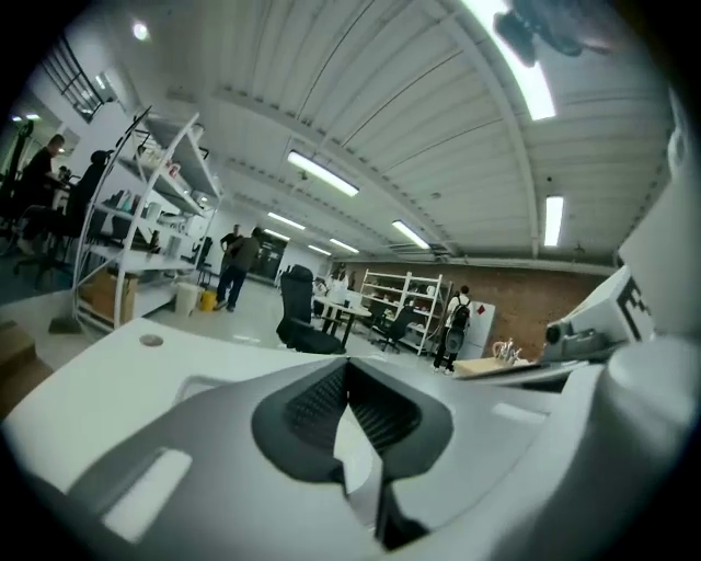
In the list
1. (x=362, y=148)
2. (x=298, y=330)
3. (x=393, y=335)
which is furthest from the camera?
(x=393, y=335)

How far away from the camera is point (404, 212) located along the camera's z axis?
2.234m

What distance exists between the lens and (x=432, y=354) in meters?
2.895

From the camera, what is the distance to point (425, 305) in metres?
3.162

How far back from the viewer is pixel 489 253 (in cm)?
263.2

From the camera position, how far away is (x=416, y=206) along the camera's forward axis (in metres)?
2.278

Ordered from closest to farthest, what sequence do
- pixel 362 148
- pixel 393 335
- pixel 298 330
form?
pixel 298 330, pixel 362 148, pixel 393 335

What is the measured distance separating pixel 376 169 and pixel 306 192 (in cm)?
146.5

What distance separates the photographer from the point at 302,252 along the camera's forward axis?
3.720 meters

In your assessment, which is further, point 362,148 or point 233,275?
point 233,275

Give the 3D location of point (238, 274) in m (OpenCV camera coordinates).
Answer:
(-1.680, -0.067, 2.210)

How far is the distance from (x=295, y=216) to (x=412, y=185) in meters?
2.702

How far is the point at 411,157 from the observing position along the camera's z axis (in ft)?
4.871

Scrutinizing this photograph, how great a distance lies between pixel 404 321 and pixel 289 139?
3281mm

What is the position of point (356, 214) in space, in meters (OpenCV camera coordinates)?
(0.122, -1.238, 3.032)

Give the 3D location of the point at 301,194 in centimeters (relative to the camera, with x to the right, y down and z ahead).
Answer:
(-89.4, -156.5, 280.1)

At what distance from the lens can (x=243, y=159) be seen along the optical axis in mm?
2124

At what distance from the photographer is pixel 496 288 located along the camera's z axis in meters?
2.446

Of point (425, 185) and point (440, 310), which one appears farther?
point (440, 310)

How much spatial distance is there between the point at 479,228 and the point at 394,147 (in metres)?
1.790

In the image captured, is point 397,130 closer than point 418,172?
Yes

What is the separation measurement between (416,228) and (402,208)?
632 mm

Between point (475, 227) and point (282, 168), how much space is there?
320.8 cm
